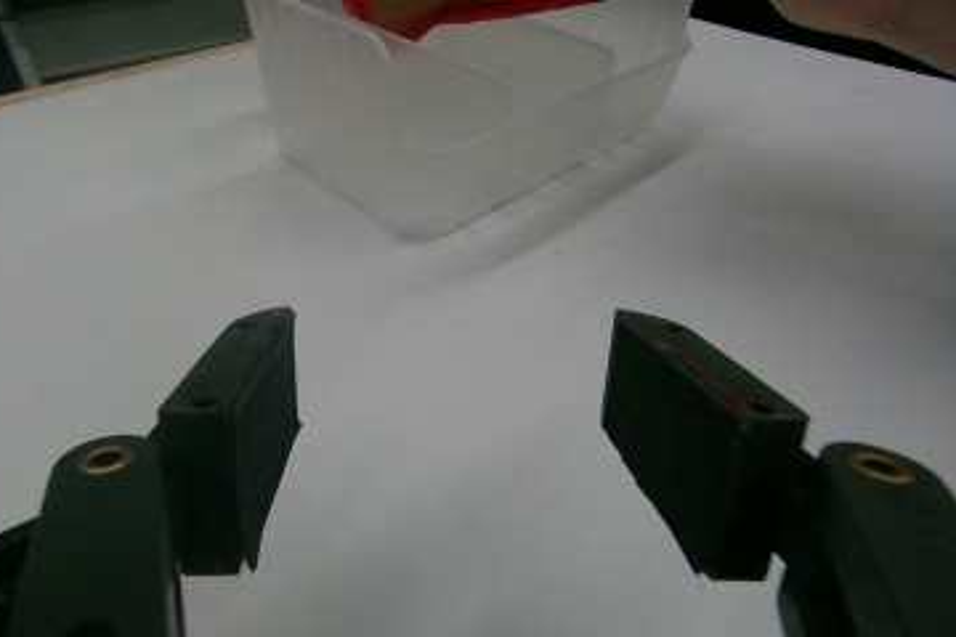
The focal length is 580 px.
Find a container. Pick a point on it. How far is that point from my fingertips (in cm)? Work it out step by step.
Where the fingertips would meet: at (445, 357), depth ≈ 11.4 cm
Container: at (436, 123), depth ≈ 29.4 cm
Forward = object depth − fingertip depth = 29.4 − 11.4 = 18.0 cm
Right of the fingertips ≈ 1.1 cm
Down from the fingertips ≈ -10.8 cm
Total distance = √(forward² + right² + down²) = √(18.0² + 1.1² + (-10.8)²) = 21.0 cm
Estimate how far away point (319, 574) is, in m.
0.16
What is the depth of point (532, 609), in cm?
15.6
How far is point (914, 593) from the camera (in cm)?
5.0
